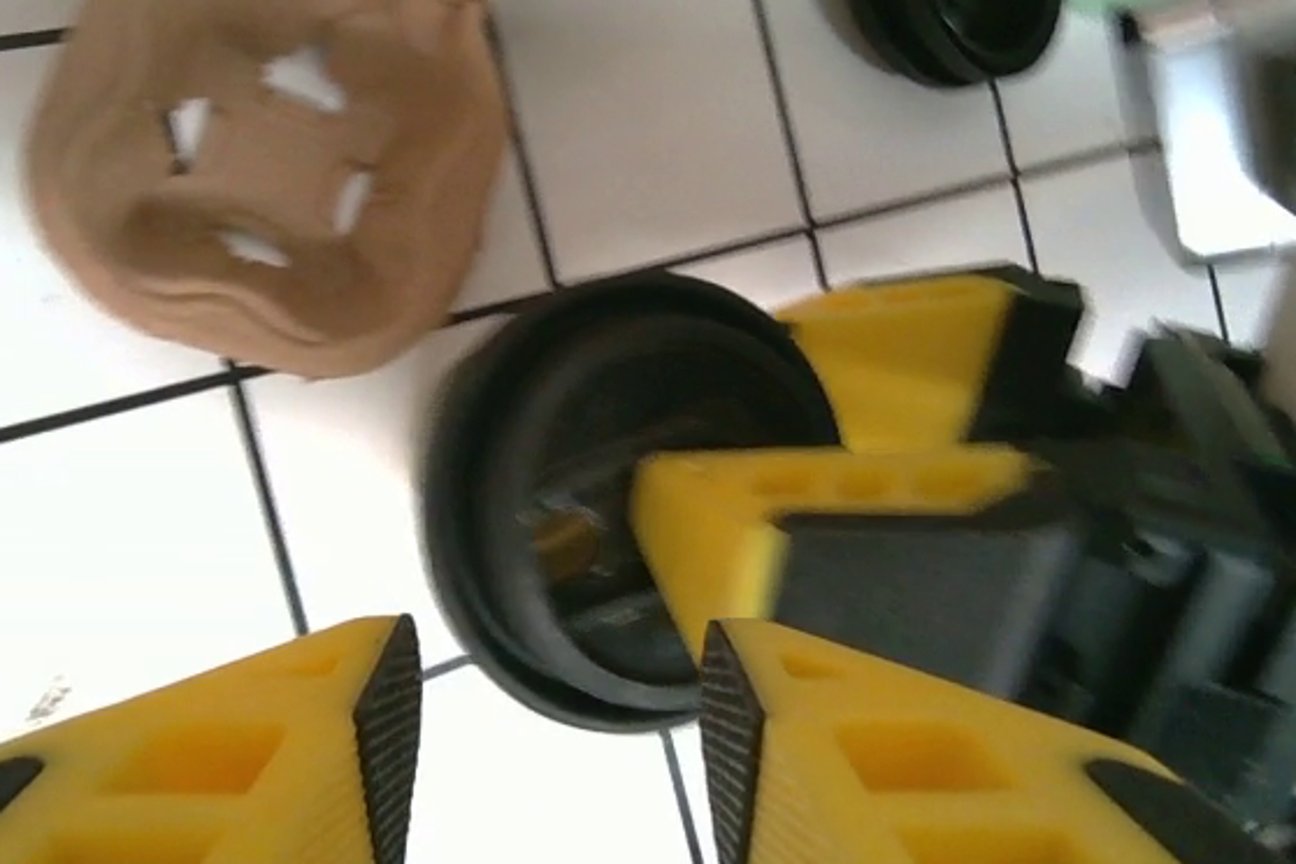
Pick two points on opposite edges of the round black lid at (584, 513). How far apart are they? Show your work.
True size ≈ 8.5 cm
Endpoints: (494, 680), (709, 284)
Size in the image = sqrt((709 - 494)^2 + (680 - 284)^2) = 451 px
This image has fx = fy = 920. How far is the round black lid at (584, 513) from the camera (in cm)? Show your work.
Distance = focal length * true size / size in the image = 920 * 8.5 / 451 = 17.3 cm
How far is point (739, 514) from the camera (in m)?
0.137
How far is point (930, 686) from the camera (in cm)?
7.5
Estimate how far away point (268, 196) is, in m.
0.259
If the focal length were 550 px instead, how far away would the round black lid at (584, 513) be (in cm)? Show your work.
Distance = focal length * true size / size in the image = 550 * 8.5 / 451 = 10.4 cm
